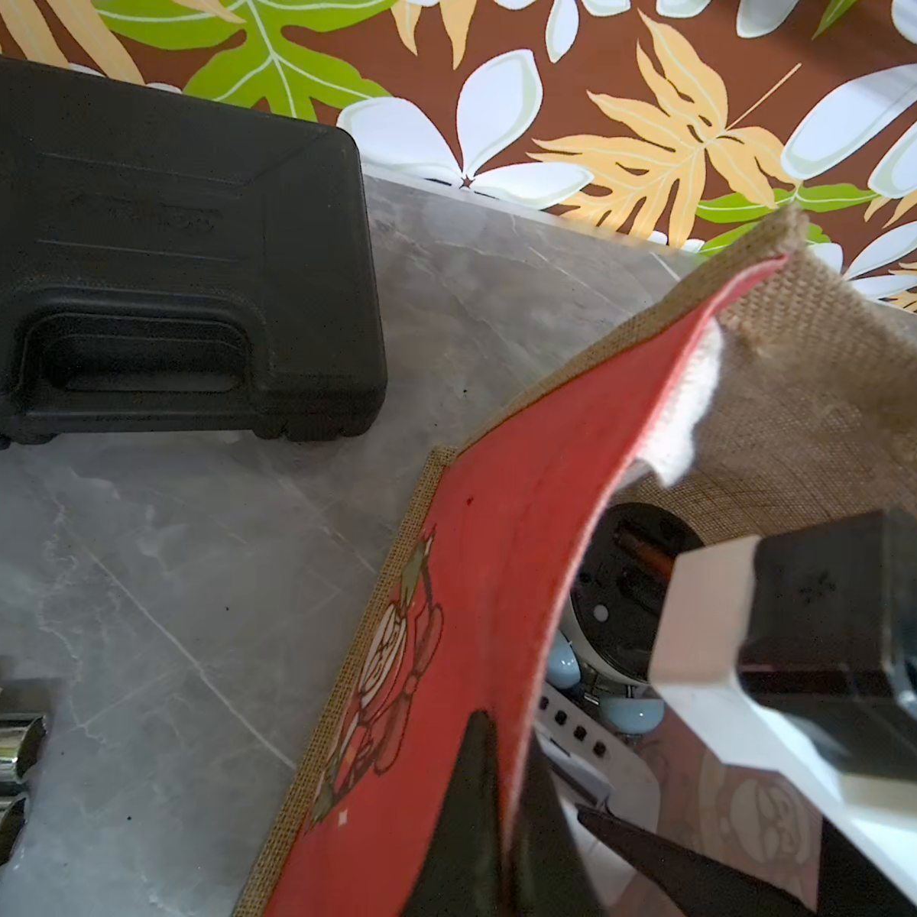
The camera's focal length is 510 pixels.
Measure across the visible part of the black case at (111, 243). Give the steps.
True size ≈ 18.7 cm
Endpoints: (71, 431), (146, 88)
Size in the image = √((146 − 71)² + (431 − 88)²) = 351 px
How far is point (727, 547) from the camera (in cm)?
10.8
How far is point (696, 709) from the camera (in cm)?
9.4
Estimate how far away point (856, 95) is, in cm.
43.3
